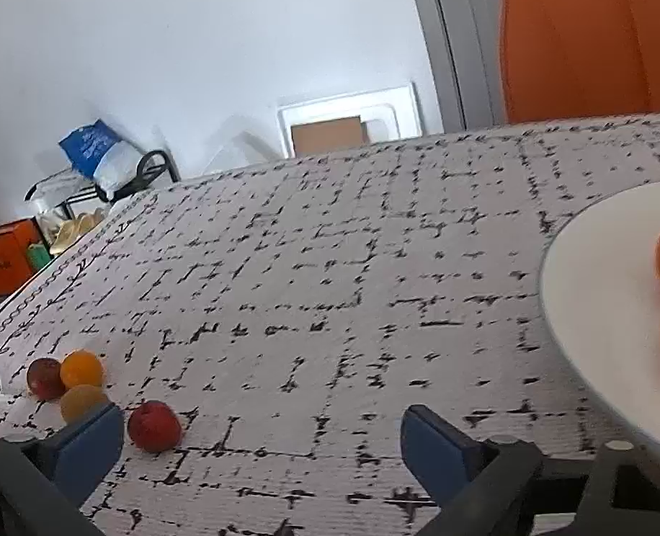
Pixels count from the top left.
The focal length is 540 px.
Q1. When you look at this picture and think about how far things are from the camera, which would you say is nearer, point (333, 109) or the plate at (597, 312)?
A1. The plate at (597, 312)

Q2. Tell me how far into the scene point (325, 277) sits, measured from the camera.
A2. About 32.2 cm

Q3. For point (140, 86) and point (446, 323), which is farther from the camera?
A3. Point (140, 86)

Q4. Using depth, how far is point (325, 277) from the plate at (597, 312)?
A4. About 16.2 cm

